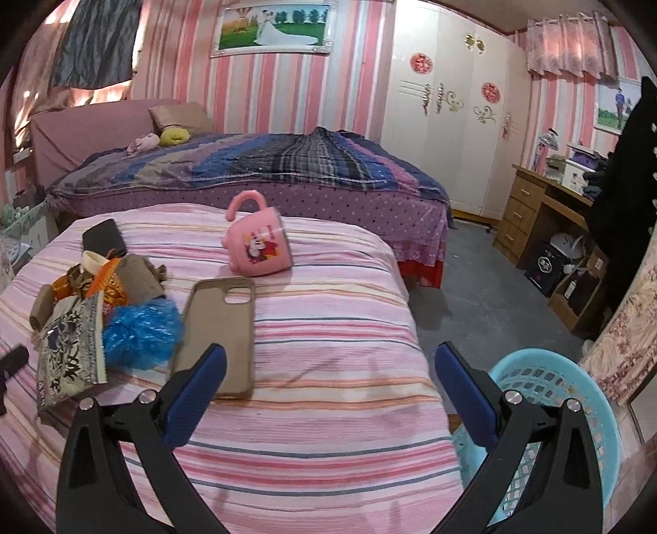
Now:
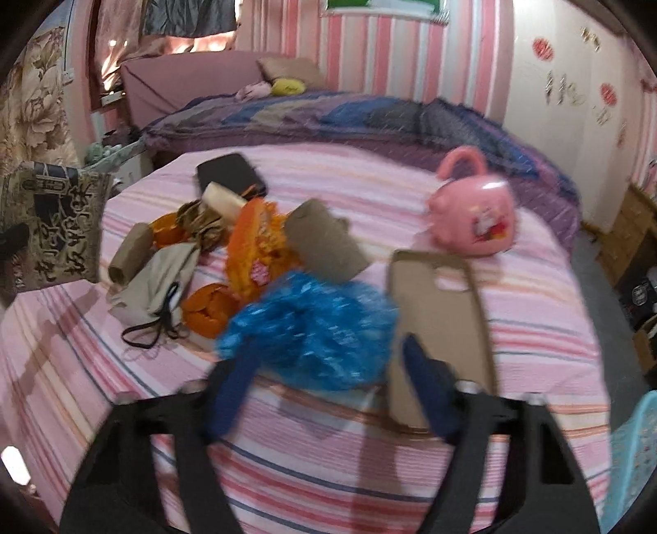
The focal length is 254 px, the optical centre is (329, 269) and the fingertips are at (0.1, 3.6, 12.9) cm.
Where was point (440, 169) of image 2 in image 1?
[227, 212]
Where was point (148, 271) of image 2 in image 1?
[52, 317]
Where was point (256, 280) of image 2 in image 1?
[104, 313]
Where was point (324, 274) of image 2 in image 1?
[135, 303]
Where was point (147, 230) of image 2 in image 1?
[50, 289]
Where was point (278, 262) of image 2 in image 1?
[118, 301]
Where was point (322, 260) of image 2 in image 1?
[134, 296]
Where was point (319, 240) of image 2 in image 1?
[133, 281]
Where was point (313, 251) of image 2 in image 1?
[130, 290]
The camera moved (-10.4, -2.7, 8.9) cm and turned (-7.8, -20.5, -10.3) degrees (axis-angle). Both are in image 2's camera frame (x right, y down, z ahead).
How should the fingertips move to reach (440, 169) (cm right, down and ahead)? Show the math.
In image 1: (227, 212)
Lens distortion: too large to triangulate
Depth by eye ~ 20.8 cm
Right of the camera ~ 10.5 cm
Down from the camera ~ -9.4 cm
Offset = (right, down, depth) - fingertips = (10.5, -9.4, 20.8) - (0.1, 3.6, 12.9) = (10.4, -13.0, 7.9) cm
Would closing now pinch that exact spot? no
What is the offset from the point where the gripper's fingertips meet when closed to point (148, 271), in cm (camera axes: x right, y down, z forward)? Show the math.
In image 1: (52, 317)
Lens distortion: too large to triangulate
Depth by eye ~ 17.9 cm
Right of the camera ~ -15.7 cm
Down from the camera ~ 0.2 cm
Offset = (right, down, depth) - fingertips = (-15.7, 0.2, 17.9) - (0.1, 3.6, 12.9) = (-15.8, -3.4, 5.0) cm
Would closing now pinch that exact spot? no
